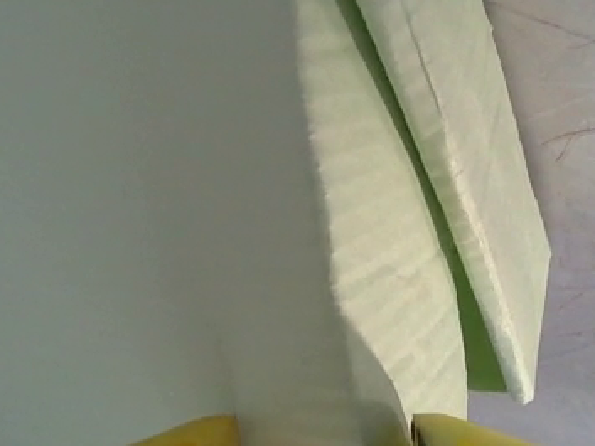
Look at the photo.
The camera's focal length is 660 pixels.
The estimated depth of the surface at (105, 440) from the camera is 5 in.
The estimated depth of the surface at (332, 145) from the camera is 3 in.
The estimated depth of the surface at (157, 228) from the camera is 4 in.
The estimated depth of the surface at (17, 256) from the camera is 5 in.
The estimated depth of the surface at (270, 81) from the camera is 3 in.
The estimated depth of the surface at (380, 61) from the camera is 4 in.
